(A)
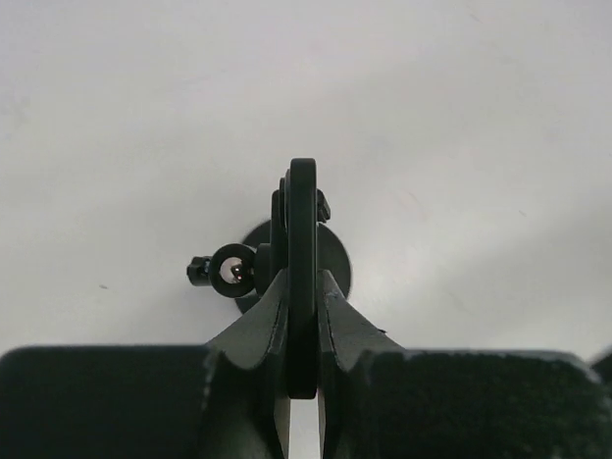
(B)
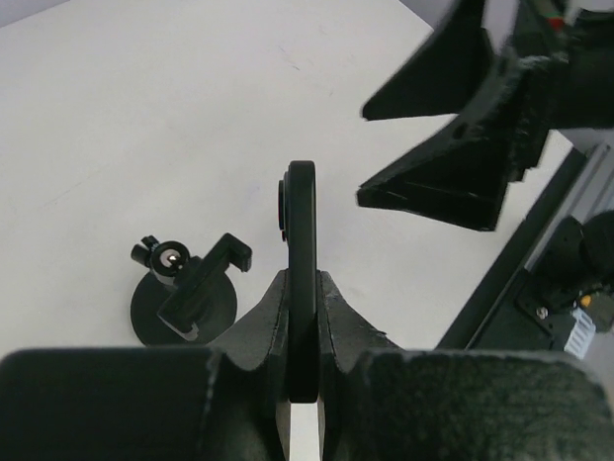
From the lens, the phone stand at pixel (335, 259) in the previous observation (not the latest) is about 35.7cm away.
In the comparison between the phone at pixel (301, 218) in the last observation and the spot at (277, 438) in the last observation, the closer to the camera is the spot at (277, 438) in the last observation.
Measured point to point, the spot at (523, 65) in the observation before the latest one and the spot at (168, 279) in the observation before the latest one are 45.6cm apart.
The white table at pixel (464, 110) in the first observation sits 42.2cm from the camera.
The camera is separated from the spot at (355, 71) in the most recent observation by 62.4cm.
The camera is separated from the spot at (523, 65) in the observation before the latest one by 44.2cm.
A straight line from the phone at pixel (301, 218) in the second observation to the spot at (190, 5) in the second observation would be 62.5cm long.
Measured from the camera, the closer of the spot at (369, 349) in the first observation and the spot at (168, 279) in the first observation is the spot at (369, 349) in the first observation.
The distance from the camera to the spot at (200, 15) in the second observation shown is 60.1cm.
